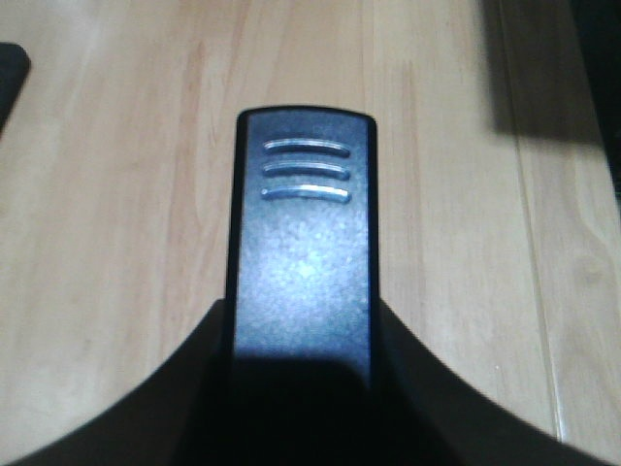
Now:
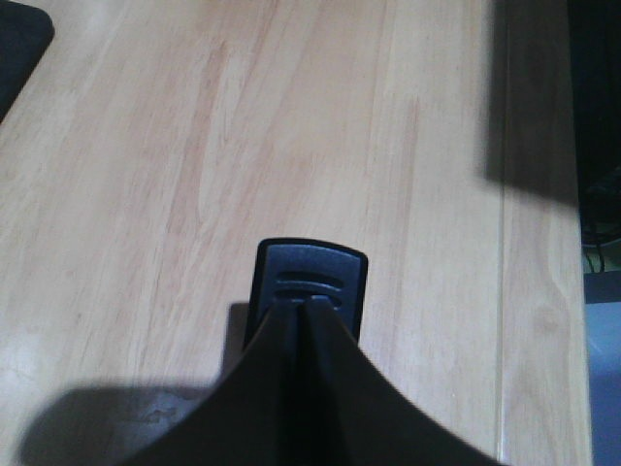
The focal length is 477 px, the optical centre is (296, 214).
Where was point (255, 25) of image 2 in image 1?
[230, 20]
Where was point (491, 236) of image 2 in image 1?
[512, 191]
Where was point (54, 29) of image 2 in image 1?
[30, 59]
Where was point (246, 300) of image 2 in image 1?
hidden
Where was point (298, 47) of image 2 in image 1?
[276, 33]
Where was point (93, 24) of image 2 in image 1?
[68, 48]
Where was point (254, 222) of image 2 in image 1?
hidden
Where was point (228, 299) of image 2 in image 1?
hidden
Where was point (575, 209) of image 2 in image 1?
[600, 148]
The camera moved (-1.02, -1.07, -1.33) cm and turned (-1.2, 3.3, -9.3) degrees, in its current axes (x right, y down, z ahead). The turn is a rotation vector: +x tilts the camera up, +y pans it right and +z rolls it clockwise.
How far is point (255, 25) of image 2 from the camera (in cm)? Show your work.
Same point in image 1: (230, 20)
Lens distortion: small
Corrected for the turn = (230, 20) rotated by (1.2, -3.3, 9.3) degrees = (235, -4)
Shift in y = -4 - 25 = -29 px
Pixels from centre = -4 - 214 = -218 px
Depth = (focal length × move down - pixels from centre × move ahead) / shift = (477 × (-1.07) - (-218) × (-1.33)) / (-29) = (-510.39 - 289.94) / (-29) = -800.33 / (-29) = 27.6 cm
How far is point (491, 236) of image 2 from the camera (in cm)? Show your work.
Same point in image 1: (512, 191)
Lens distortion: small
Corrected for the turn = (512, 191) rotated by (1.2, -3.3, 9.3) degrees = (482, 214)
Shift in y = 214 - 236 = -22 px
Pixels from centre = 214 - 214 = 0 px
Depth = (focal length × move down - pixels from centre × move ahead) / shift = (477 × (-1.07) - 0 × (-1.33)) / (-22) = (-510.39 - 0) / (-22) = -510.39 / (-22) = 23.2 cm
